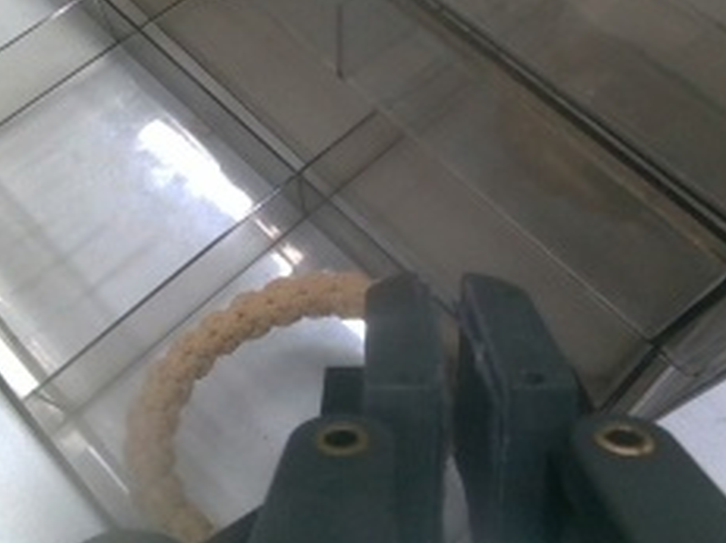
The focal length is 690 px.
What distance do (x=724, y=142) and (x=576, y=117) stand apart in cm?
1.9

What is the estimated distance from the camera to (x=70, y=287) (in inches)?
5.93

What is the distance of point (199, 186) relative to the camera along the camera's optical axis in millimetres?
161

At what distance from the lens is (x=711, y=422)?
13.8cm

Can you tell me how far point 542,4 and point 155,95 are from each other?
0.12 meters

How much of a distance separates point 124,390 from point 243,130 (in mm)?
68

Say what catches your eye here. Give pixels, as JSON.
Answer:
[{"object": "ring", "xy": [218, 343]}]

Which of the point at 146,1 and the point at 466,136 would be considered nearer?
the point at 466,136

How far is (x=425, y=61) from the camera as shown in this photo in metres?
0.10

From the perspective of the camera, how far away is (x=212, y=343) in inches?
4.19

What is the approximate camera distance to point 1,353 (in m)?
0.14

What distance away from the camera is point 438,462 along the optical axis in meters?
0.07

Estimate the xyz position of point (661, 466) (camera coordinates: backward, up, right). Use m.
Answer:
(-0.063, -0.018, 0.028)

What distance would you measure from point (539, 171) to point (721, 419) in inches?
3.06

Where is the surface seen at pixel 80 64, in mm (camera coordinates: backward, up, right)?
(-177, 53, -72)

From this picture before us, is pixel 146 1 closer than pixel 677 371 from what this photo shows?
No

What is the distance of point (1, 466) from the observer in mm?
134
